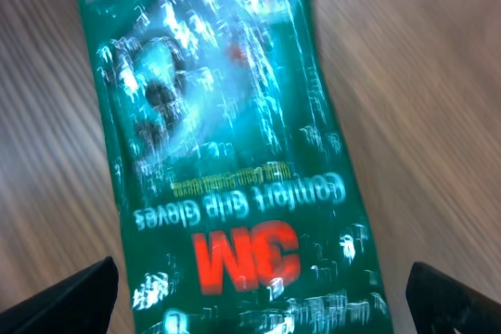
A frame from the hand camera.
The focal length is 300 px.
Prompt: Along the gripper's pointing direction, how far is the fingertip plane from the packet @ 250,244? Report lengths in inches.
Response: around 2.2 inches

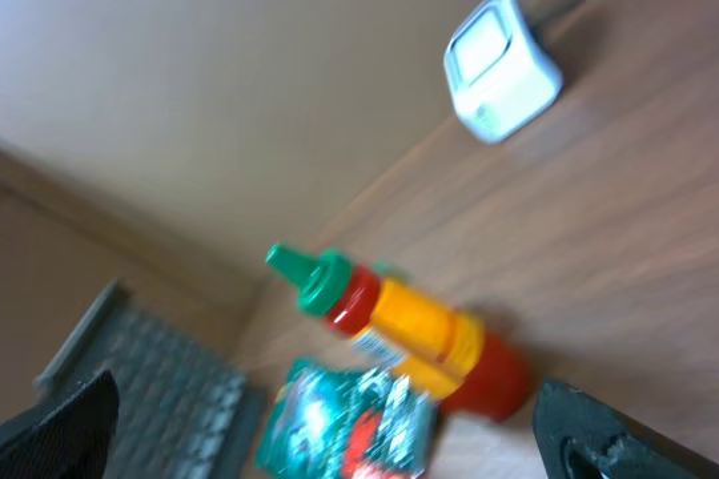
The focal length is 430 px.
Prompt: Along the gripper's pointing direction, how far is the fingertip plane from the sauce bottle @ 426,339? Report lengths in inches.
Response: around 5.1 inches

